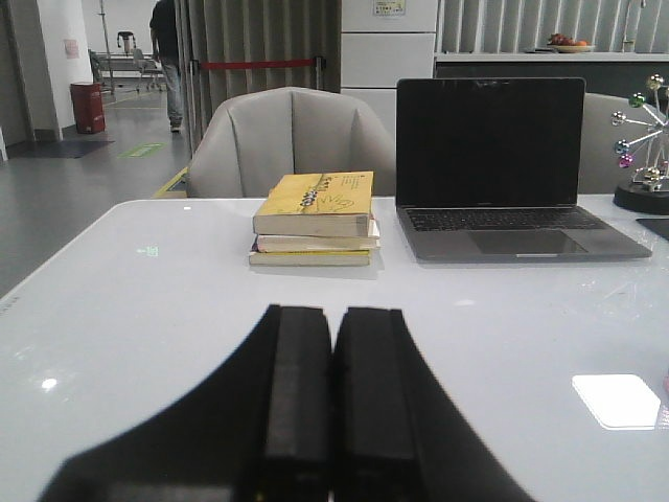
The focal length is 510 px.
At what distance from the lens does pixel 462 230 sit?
0.73 m

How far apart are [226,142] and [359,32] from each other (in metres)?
2.23

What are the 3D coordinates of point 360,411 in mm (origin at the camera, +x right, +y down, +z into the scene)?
(4, 28, 79)

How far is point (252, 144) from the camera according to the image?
1146 millimetres

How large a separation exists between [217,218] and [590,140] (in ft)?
2.63

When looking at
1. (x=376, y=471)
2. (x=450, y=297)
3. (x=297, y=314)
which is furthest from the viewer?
(x=450, y=297)

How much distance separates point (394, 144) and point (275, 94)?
30.1cm

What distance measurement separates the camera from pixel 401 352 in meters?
0.10

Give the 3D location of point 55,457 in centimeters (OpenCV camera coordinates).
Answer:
(-18.9, 15.6, 35.0)

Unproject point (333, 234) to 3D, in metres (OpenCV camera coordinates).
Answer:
(-0.002, 0.009, 0.633)

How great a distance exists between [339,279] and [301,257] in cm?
6.1

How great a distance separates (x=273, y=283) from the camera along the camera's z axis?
0.59 meters

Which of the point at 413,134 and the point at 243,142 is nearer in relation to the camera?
the point at 413,134

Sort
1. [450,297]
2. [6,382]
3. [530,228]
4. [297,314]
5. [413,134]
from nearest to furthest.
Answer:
[297,314]
[6,382]
[450,297]
[530,228]
[413,134]

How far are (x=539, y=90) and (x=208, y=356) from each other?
646mm

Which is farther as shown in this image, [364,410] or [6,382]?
[6,382]

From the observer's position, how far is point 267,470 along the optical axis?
0.07 meters

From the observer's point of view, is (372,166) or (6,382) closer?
(6,382)

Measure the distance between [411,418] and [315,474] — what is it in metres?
0.02

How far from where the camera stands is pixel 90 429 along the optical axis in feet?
1.23

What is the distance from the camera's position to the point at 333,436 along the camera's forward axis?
2.98 inches

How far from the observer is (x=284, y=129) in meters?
1.18

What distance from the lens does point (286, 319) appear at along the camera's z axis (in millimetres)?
111
